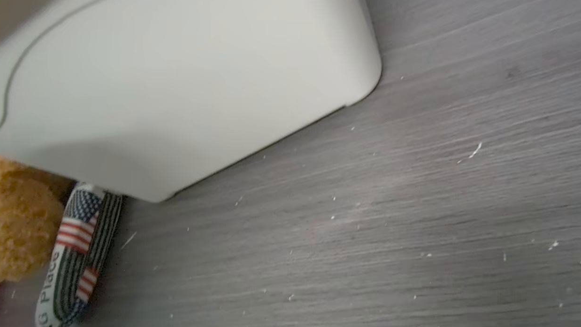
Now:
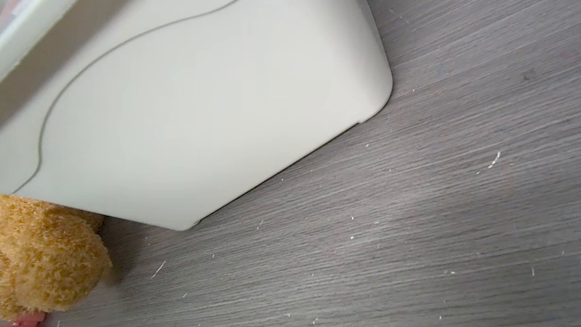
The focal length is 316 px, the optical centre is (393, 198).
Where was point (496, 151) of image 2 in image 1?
[477, 142]
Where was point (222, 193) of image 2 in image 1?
[201, 165]
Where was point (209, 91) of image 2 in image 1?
[194, 57]
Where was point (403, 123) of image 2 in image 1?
[390, 109]
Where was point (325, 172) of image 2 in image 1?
[308, 152]
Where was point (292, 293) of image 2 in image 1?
[269, 269]
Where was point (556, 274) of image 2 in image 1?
[525, 260]
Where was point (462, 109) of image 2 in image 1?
[447, 99]
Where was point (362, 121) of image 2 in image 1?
[349, 104]
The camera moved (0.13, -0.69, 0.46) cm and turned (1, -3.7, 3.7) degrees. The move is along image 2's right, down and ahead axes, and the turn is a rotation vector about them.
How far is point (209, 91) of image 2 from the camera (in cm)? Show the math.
Match in image 1: (194, 57)
Lens distortion: small, but non-square pixels can throw off triangulation
Depth by eye ≈ 19.1 cm
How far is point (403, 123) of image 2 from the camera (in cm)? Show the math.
Match in image 1: (390, 109)
Lens distortion: small
Corrected for the turn = (390, 109) rotated by (-1, 3.7, -3.7) degrees = (405, 115)
Parallax in y = 115 - 123 = -8 px, too small to triangulate
Depth by eye ≈ 24.9 cm
